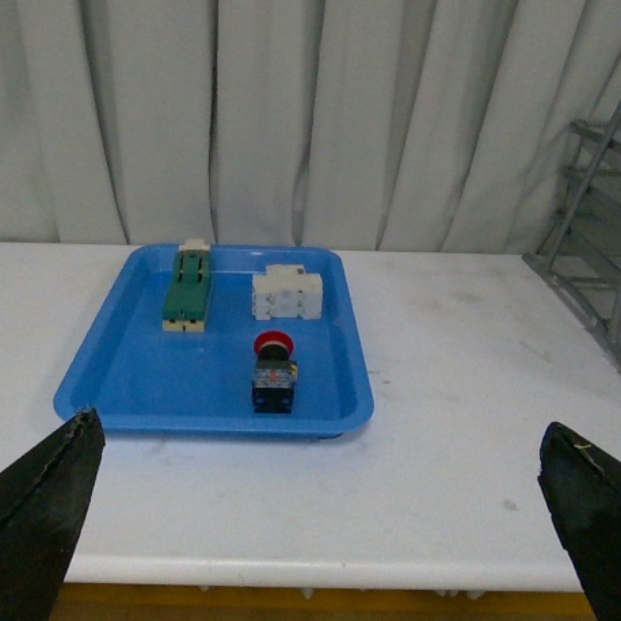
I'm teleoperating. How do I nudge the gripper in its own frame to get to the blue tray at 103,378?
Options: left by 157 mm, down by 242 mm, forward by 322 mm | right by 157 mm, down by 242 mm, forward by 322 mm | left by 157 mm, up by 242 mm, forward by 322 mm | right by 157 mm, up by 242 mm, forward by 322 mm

left by 157 mm, down by 242 mm, forward by 322 mm

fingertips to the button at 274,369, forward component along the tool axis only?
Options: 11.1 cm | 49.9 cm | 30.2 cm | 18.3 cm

30.2 cm

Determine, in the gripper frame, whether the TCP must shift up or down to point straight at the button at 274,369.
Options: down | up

down

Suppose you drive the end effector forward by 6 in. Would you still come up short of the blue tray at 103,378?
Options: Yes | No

Yes

